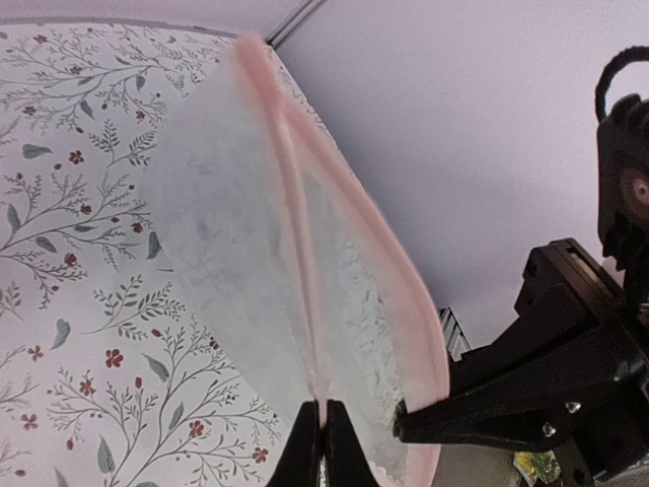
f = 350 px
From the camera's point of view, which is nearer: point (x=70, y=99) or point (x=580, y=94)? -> Going with point (x=70, y=99).
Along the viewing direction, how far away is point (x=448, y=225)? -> About 26.3 inches from the camera.
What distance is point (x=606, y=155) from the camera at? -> Looks like 2.8 inches.
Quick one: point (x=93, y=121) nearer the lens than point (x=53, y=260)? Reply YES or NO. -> NO
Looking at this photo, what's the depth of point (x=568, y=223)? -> Somewhere near 21.3 inches.
